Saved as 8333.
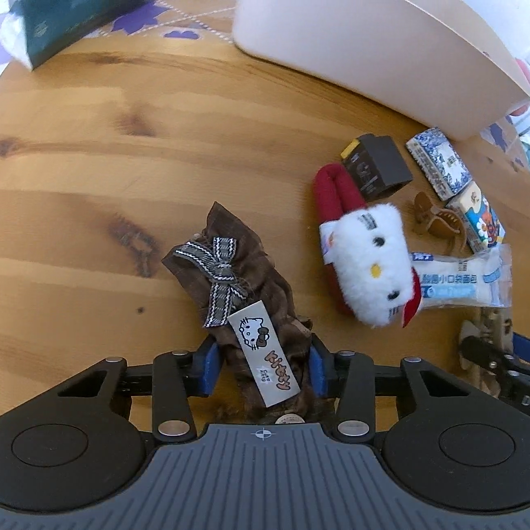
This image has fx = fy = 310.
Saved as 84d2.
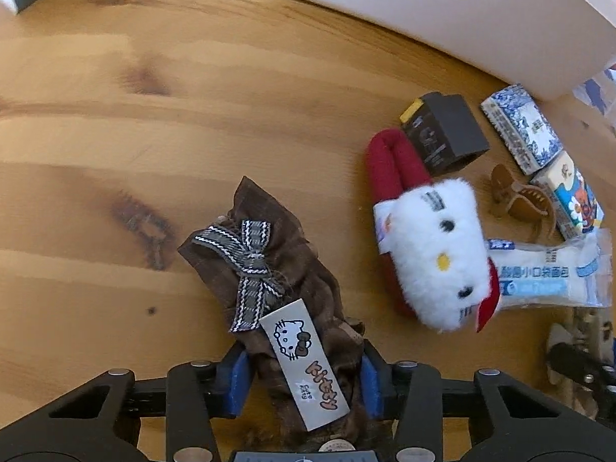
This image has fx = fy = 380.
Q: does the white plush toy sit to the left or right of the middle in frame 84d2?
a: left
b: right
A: b
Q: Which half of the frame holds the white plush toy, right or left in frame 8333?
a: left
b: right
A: b
